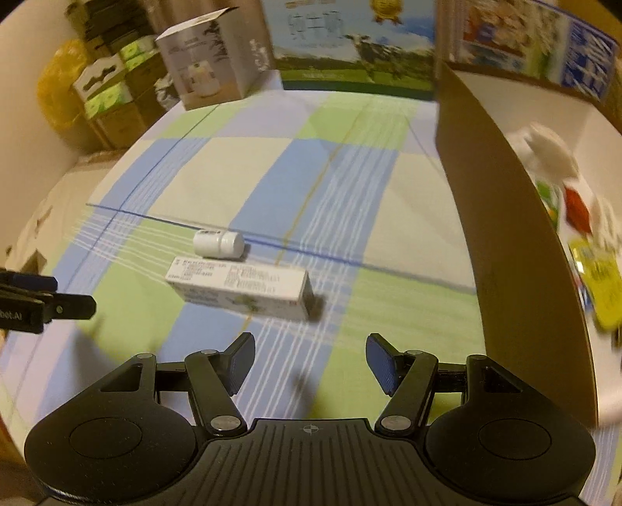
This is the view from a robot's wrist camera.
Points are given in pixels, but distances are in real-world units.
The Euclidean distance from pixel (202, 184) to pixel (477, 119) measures 31.9 cm.
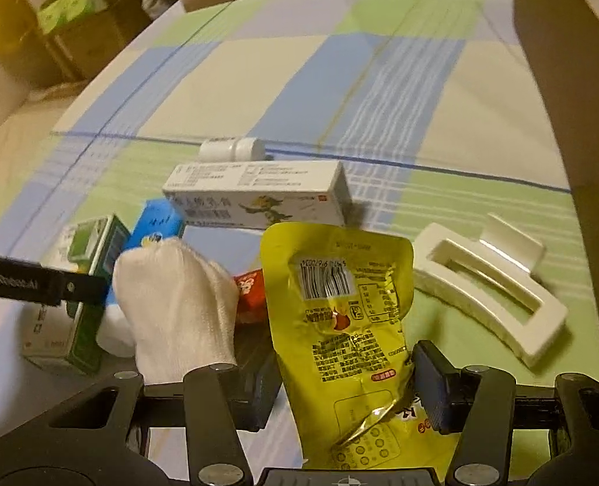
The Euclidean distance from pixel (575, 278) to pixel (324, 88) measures 25.5 cm.
